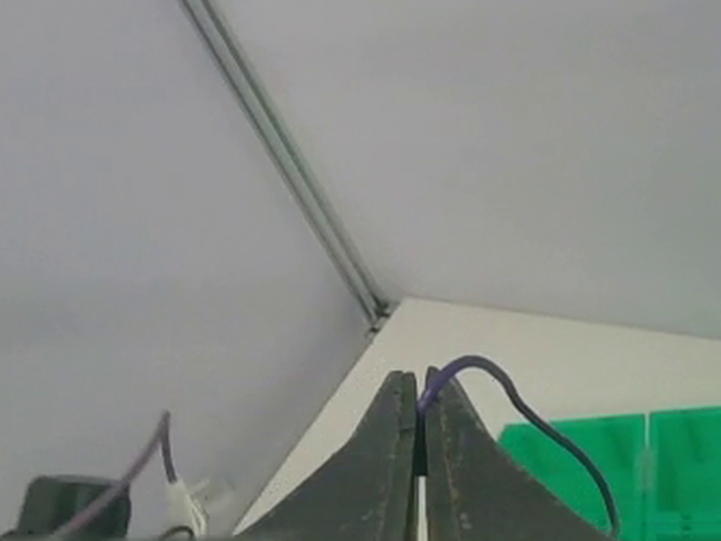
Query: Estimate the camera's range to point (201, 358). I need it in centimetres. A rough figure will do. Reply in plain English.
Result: Point (201, 358) lies at roughly 105 centimeters from the camera.
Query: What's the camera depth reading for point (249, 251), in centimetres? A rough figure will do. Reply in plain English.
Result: The depth of point (249, 251) is 109 centimeters.
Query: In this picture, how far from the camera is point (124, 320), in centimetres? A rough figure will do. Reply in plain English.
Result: Along the camera's viewing axis, point (124, 320) is 97 centimeters out.
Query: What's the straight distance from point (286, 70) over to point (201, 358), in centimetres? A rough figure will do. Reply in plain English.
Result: In the real scene, point (286, 70) and point (201, 358) are separated by 37 centimeters, point to point.
